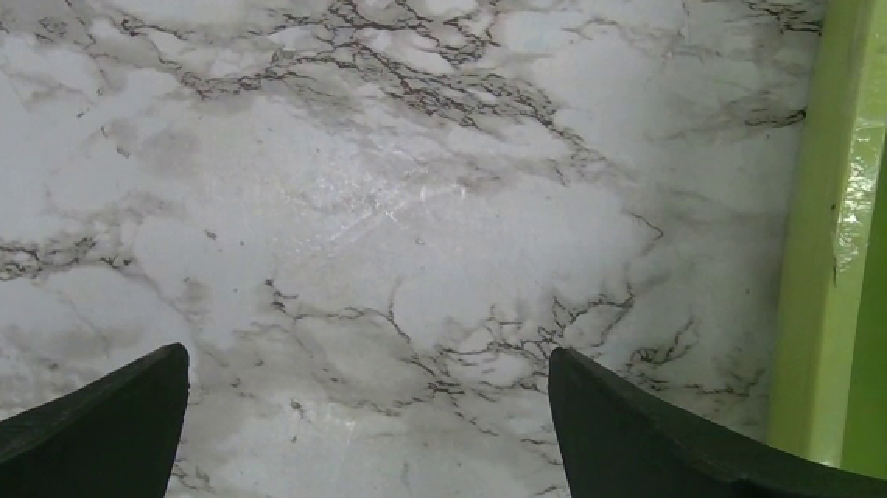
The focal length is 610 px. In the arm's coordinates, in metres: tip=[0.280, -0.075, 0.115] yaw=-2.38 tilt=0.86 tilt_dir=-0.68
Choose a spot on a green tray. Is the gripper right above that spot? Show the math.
Green tray: pixel (830, 377)
Where the gripper would land: (412, 324)
Error right in the image ≈ 0.116 m
Error up in the image ≈ -0.004 m
Image right, in the arm's axes = (cos(yaw), sin(yaw)) = (cos(-2.38), sin(-2.38)) = (-0.724, -0.690)
Image up, in the arm's axes = (-sin(yaw), cos(yaw)) = (0.690, -0.724)
Move = error right * image right + error up * image up = 0.116 * (-0.724, -0.690) + (-0.004) * (0.690, -0.724) = (-0.087, -0.077) m
Goal = tip + move = (0.280, -0.075) + (-0.087, -0.077) = (0.193, -0.152) m
Distance to move = sqrt((-0.087)^2 + (-0.077)^2) = 0.116 m
Lined up (within 0.02 m)? 0.116 >= 0.02, so no
